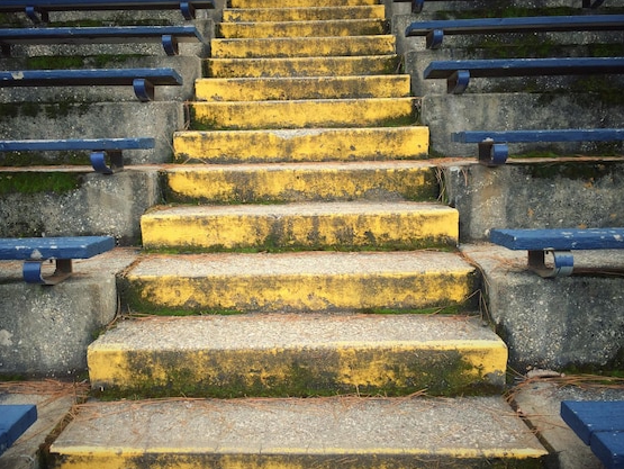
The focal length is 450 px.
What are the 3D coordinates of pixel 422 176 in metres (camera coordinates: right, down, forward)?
(0.62, -0.33, 2.59)

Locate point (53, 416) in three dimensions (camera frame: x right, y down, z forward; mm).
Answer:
(-928, 653, 1578)

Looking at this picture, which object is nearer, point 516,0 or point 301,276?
point 301,276

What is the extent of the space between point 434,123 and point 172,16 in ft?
8.70

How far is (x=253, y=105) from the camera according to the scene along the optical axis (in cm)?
315

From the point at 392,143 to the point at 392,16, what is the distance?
1.71 meters

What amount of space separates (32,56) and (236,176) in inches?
78.2

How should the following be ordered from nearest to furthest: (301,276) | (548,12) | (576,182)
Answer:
(301,276) < (576,182) < (548,12)

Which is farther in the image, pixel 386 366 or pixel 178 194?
pixel 178 194

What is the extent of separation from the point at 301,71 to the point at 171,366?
8.80 ft

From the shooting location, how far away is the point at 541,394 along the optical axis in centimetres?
171

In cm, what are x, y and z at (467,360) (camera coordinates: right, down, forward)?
(58, 48, 172)

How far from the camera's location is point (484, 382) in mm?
1742

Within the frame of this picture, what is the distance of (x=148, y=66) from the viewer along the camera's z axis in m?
3.29

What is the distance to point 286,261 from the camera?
7.02 ft

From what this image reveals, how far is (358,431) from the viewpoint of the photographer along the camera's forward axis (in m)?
1.53

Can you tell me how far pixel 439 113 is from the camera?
9.55 feet

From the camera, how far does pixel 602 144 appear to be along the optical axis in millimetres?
2754

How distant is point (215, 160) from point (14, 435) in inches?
77.3

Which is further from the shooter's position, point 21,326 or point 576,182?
point 576,182

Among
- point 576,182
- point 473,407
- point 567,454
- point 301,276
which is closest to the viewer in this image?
point 567,454

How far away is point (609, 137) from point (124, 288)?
7.78 ft

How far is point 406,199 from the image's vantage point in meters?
2.61
